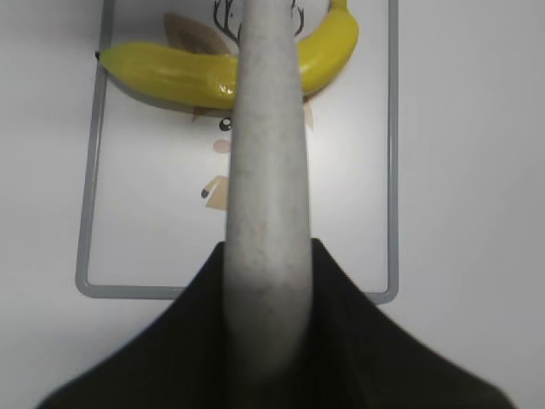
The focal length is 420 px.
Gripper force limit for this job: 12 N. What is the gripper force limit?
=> 12 N
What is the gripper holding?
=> It seems to be holding a long, pale grey, rod-like object that is blurry and close to the camera.
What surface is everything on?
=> A plain, pale white or light grey surface.
How much greater is the camera distance to the point at <456, 93> than to the spot at <266, 213>? Report lengths in cm. No need to be exact. Number only.
=> 23
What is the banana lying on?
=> A white board with a grey border
What's the camera depth reading for the point at <221, 118>? Report lengths in cm. No need to be exact. Number only.
=> 31
